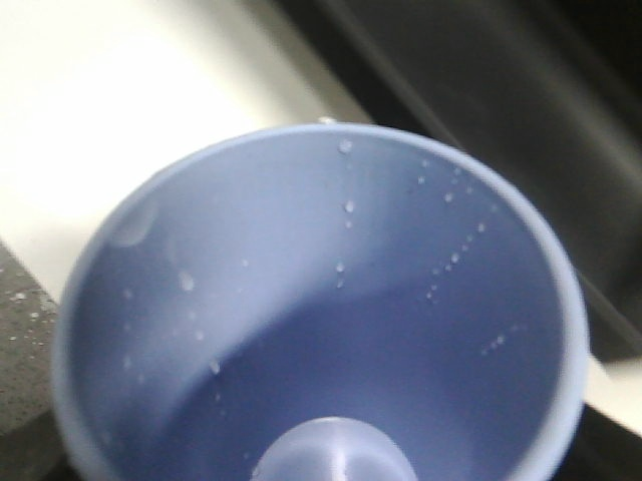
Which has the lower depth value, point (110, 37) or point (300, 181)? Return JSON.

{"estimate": "point (300, 181)"}

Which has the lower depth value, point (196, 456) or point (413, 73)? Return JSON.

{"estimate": "point (196, 456)"}

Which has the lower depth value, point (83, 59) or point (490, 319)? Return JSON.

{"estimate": "point (490, 319)"}

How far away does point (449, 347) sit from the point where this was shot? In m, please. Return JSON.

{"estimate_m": 0.106}

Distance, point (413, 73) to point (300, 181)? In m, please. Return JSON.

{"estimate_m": 0.189}

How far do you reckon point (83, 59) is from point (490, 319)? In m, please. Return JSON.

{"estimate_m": 0.377}

